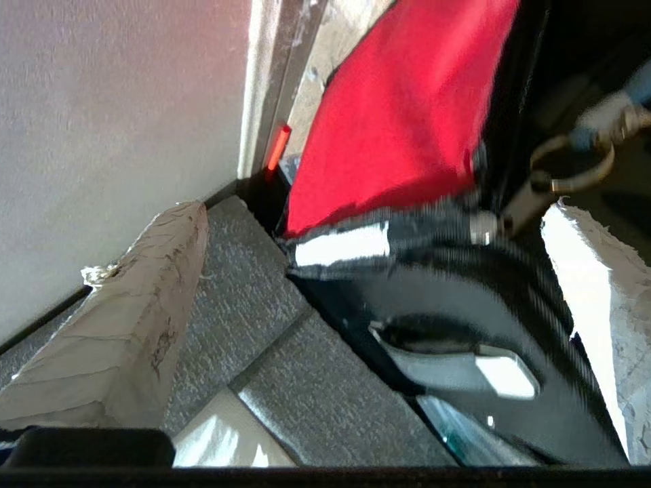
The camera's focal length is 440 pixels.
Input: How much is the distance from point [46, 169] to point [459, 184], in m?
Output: 0.330 meters
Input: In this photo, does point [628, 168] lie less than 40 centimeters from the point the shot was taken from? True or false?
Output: true
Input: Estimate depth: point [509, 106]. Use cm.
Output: 16.5 centimeters
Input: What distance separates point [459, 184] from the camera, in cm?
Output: 16.7 centimeters
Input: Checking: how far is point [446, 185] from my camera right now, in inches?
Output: 6.9 inches
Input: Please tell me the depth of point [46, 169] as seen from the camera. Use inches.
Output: 13.7 inches
